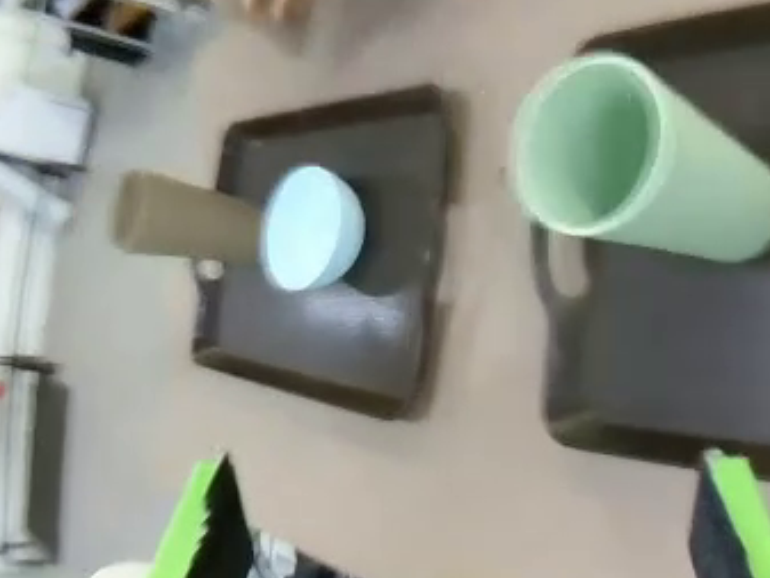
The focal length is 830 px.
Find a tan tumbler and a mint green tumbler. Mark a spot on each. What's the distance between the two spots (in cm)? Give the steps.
Tan tumbler: at (165, 215), depth ≈ 76.7 cm
Mint green tumbler: at (622, 161), depth ≈ 45.3 cm
Gap across the image ≈ 37.4 cm
Depth gap = 76.7 - 45.3 = 31.4 cm
Distance = √(gap across the image² + depth gap²) = √(37.4² + 31.4²) = 48.8 cm
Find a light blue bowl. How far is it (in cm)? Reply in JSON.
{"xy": [314, 229], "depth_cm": 72.5}
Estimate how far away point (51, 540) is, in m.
3.725
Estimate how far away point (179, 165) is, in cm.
311.4
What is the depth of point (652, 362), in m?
0.528
